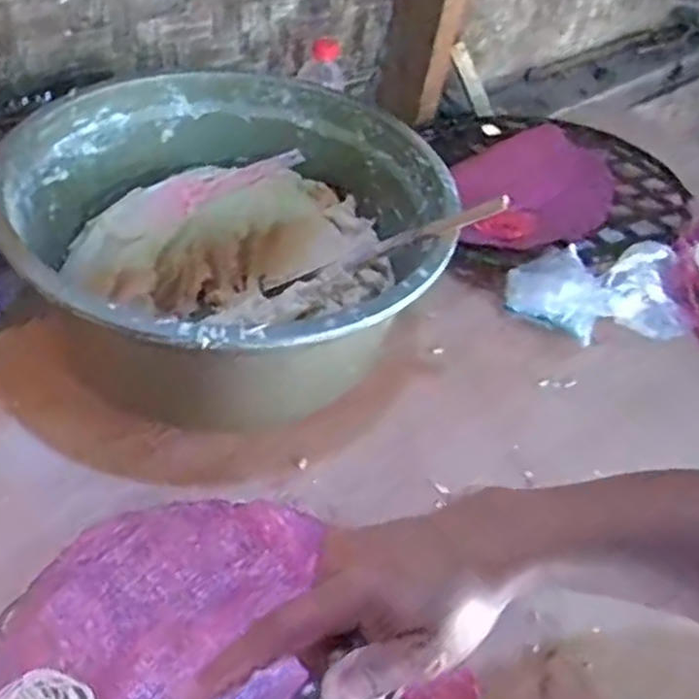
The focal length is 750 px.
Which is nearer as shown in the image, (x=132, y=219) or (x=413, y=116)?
(x=132, y=219)

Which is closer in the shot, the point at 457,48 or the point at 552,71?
the point at 457,48

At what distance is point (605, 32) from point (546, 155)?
2.142ft

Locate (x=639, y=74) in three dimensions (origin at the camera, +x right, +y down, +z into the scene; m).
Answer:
(0.574, -0.547, 1.493)

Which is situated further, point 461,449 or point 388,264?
point 388,264

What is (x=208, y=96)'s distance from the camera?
982mm

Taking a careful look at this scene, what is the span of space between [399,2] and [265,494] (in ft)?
2.303

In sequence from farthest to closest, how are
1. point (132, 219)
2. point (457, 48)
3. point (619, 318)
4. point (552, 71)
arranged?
point (552, 71)
point (457, 48)
point (132, 219)
point (619, 318)

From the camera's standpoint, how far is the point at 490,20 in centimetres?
126.3

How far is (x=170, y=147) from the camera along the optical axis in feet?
3.239

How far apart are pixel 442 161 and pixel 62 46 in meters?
0.600

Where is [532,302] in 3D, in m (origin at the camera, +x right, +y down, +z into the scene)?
(0.192, -0.050, 0.801)

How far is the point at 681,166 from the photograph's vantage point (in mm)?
1034

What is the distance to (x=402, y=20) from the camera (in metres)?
1.072

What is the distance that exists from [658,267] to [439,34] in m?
0.496

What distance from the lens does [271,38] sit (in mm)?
987

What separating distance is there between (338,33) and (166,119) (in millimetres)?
290

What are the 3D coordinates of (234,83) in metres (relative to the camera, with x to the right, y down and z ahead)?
(-0.156, -0.360, 0.998)

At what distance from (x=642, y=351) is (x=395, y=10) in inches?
23.72

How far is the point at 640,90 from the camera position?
155.9cm

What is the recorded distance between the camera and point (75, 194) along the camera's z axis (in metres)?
0.886

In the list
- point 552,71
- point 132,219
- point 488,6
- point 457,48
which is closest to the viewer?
point 132,219

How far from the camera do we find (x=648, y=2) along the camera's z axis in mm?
1410
